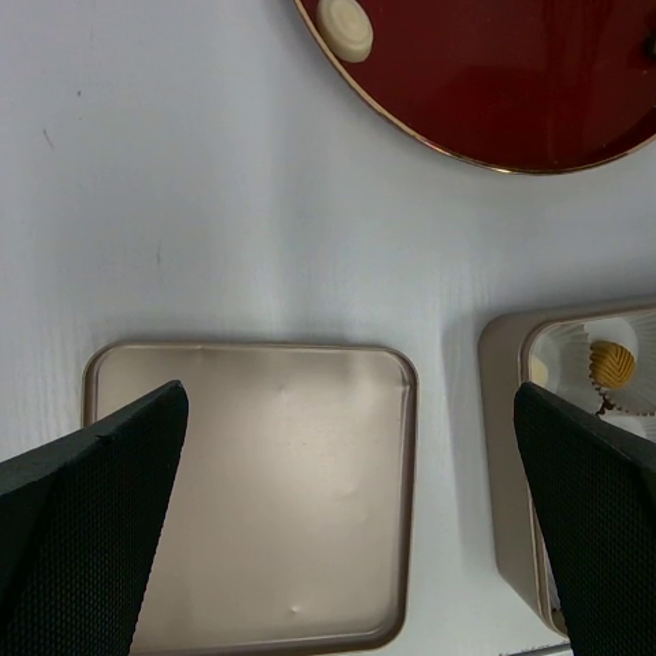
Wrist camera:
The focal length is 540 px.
1. am I lined up on the red plate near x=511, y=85 to within 50 mm
Yes or no?
no
2. Compute the distance along the gripper's forward axis from the finger tips to the red plate.
241 mm
